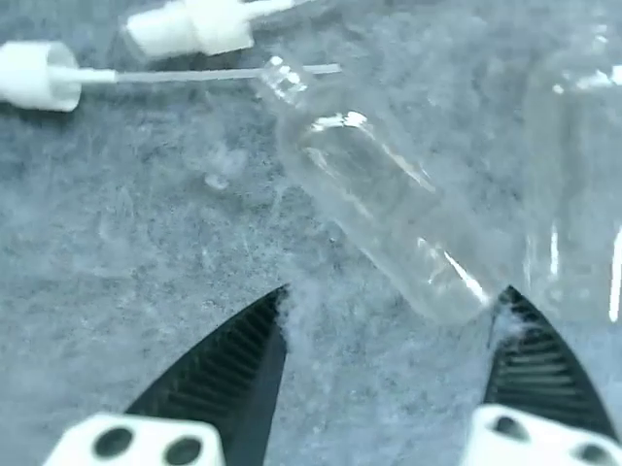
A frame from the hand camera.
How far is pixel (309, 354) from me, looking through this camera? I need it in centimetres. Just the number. 19.9
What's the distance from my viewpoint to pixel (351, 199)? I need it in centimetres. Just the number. 18.3
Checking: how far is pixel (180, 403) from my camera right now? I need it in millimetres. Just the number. 86
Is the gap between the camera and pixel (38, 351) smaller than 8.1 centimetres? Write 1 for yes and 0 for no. 0
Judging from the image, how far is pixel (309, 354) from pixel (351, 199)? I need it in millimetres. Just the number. 73
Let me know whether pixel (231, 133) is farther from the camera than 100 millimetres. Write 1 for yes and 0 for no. 1
